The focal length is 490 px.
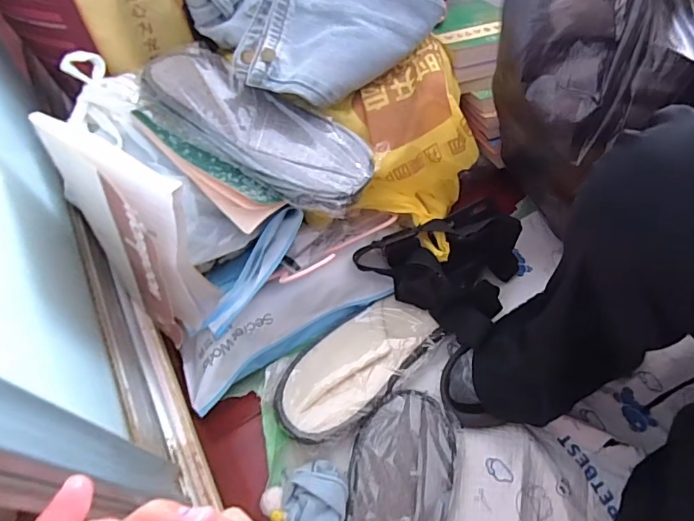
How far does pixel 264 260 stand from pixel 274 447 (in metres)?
0.209

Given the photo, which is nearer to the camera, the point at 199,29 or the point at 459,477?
the point at 459,477

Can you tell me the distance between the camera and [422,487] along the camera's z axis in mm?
521

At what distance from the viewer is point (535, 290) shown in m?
0.645

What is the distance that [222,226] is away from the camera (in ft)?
1.745

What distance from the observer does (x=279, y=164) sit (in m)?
0.514

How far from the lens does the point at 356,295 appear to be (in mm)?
617

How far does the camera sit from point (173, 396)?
527 mm

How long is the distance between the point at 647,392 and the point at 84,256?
0.656m

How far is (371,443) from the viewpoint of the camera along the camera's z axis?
53.7cm

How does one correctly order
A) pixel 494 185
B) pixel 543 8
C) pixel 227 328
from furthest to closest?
pixel 494 185 → pixel 227 328 → pixel 543 8

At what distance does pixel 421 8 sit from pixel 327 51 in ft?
0.460

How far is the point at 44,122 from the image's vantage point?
17.08 inches

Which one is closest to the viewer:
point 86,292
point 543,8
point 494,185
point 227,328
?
point 543,8

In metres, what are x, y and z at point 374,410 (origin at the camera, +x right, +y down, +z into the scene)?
(0.034, 0.167, 0.559)

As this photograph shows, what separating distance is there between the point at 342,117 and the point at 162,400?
35.5cm

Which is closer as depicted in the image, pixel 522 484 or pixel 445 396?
pixel 522 484

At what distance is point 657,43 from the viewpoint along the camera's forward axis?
1.421 ft

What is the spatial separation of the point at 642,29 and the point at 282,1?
0.383 metres

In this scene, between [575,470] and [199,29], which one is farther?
[199,29]

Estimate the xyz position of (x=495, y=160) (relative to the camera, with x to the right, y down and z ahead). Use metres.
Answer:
(0.226, -0.152, 0.708)

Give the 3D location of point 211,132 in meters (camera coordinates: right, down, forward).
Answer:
(-0.139, -0.136, 0.529)

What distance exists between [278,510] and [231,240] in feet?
0.922
